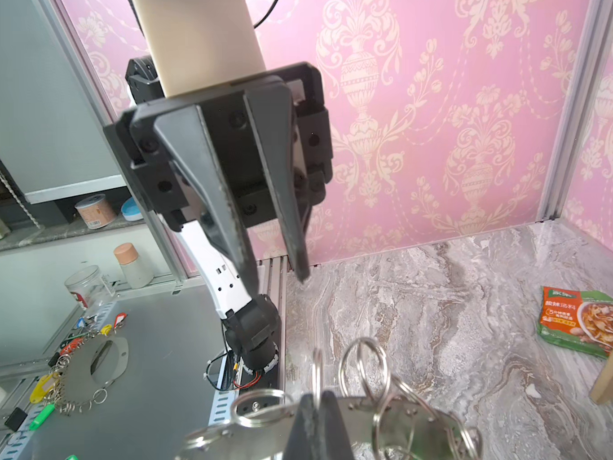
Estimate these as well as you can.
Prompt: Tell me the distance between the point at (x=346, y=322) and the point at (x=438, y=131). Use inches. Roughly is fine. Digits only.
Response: 18

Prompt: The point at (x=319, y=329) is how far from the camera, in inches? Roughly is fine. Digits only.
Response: 25

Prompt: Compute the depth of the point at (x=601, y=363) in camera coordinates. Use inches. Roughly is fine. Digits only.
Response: 18

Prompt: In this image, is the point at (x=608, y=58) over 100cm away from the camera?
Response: nope

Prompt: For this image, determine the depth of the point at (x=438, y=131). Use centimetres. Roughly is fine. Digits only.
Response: 70

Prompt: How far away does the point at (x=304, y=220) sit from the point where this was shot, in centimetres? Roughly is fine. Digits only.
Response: 15

